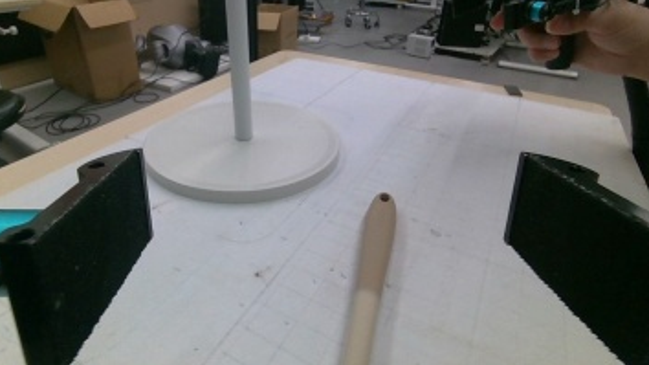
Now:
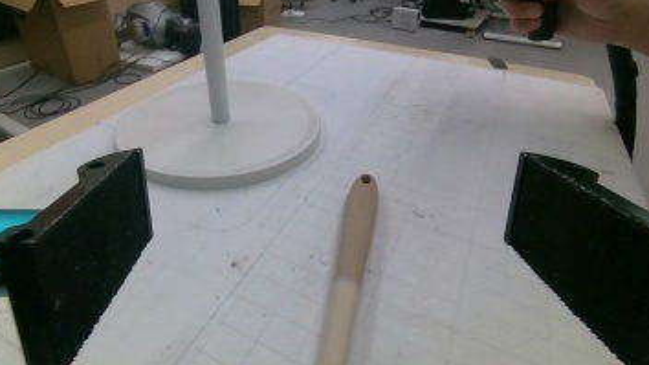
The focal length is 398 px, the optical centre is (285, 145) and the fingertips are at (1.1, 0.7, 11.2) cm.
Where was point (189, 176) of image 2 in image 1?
[214, 190]
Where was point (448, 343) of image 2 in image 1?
[466, 356]
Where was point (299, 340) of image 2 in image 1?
[321, 347]
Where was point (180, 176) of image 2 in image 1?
[205, 190]
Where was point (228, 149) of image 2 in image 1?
[250, 165]
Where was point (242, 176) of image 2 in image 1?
[265, 192]
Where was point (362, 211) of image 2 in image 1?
[380, 228]
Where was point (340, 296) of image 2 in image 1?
[360, 306]
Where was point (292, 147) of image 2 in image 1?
[312, 165]
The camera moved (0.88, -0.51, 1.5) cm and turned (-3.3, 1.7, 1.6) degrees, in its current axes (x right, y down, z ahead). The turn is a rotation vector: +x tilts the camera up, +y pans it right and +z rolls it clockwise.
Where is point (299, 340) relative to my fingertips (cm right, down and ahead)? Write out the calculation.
In image 1: (321, 347)
Lens distortion: small
Without the rotation = (321, 347) rotated by (3.3, -1.7, -1.6) degrees = (313, 318)
Disparity in y = 318 - 340 = -22 px
Pixels from centre = 318 - 145 = 173 px
Depth = (focal length · move down - pixels from centre · move ahead) / disparity = (398 · (-0.51) - 173 · 1.5) / (-22) = (-202.98 - 259.5) / (-22) = -462.48 / (-22) = 21.0 cm
Right of the camera = (x - centre x) · depth / focal length = (299 - 285) · 21.0 / 398 = 0.7 cm
Down from the camera = (y - centre y) · depth / focal length = (340 - 145) · 21.0 / 398 = 10.3 cm
From the fingertips = (right, down, depth) - fingertips = (0.7, 10.3, 21.0) - (1.1, 0.7, 11.2) = (-0.4, 9.6, 9.8) cm
Would the fingertips close on that exact spot? no
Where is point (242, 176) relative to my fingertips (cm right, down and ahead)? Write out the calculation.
In image 1: (265, 192)
Lens distortion: small
Without the rotation = (265, 192) rotated by (3.3, -1.7, -1.6) degrees = (254, 170)
Disparity in x = 254 - 242 = 12 px
Pixels from centre = 254 - 285 = -31 px
Depth = (focal length · move right - pixels from centre · move ahead) / disparity = (398 · 0.88 - (-31) · 1.5) / 12 = (350.24 - (-46.5)) / 12 = 396.74 / 12 = 33.1 cm
Right of the camera = (x - centre x) · depth / focal length = (242 - 285) · 33.1 / 398 = -3.6 cm
Down from the camera = (y - centre y) · depth / focal length = (176 - 145) · 33.1 / 398 = 2.6 cm
From the fingertips = (right, down, depth) - fingertips = (-3.6, 2.6, 33.1) - (1.1, 0.7, 11.2) = (-4.7, 1.9, 21.9) cm
Would the fingertips close on that exact spot? no
